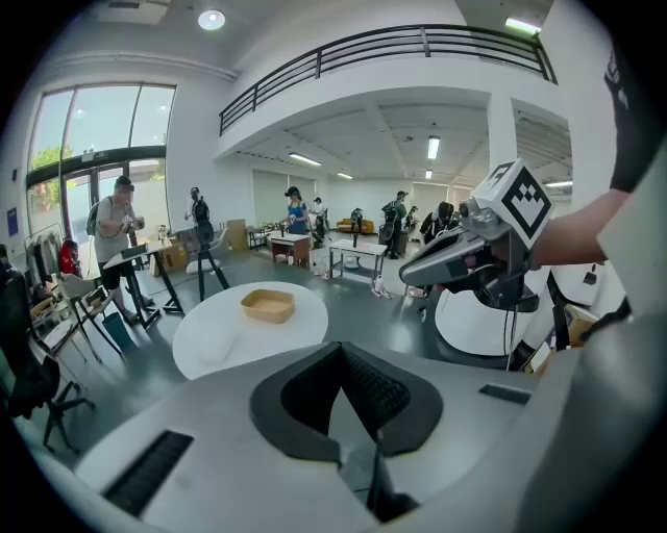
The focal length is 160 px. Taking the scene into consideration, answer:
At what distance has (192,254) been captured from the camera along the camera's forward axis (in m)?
2.792

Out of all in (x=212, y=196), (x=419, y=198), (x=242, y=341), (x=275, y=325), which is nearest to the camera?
(x=242, y=341)

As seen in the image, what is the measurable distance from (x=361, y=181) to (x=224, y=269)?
190.05 inches

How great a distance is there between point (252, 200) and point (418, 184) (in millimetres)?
5524

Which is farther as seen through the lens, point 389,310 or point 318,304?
point 389,310

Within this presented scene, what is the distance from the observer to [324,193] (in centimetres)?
535.2

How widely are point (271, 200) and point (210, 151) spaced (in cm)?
251.1

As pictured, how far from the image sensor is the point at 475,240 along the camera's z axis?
0.437ft

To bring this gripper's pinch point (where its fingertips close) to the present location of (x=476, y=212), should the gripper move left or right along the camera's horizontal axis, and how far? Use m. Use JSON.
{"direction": "right", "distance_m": 0.162}

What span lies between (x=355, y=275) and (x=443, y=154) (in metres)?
3.929

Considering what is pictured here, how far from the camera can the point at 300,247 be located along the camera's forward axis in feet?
8.760

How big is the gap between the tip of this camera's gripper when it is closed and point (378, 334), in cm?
130.5

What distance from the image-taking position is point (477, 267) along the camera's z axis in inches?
5.42

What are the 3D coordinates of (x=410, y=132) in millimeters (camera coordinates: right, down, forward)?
(1492, -2708, 2448)

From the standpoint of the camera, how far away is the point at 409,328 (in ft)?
4.266

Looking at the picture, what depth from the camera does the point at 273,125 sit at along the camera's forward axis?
196.4cm

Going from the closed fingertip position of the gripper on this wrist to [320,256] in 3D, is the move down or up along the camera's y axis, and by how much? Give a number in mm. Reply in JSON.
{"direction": "up", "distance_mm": 303}

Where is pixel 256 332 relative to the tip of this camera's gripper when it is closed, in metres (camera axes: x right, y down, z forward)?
(-0.233, 0.136, 0.288)

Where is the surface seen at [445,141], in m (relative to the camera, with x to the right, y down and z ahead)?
(2.305, -2.647, 2.397)

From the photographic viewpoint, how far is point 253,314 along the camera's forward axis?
0.440 meters

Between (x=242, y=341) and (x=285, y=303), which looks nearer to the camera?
(x=242, y=341)

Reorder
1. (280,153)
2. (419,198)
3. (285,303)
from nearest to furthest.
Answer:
1. (285,303)
2. (280,153)
3. (419,198)

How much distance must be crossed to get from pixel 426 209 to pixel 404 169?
155.2 centimetres

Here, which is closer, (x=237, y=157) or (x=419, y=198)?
(x=237, y=157)

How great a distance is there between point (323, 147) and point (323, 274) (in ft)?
11.772

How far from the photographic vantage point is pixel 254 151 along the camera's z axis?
359.0 cm

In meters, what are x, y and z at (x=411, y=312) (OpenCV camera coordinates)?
(0.775, 0.489, 1.509)
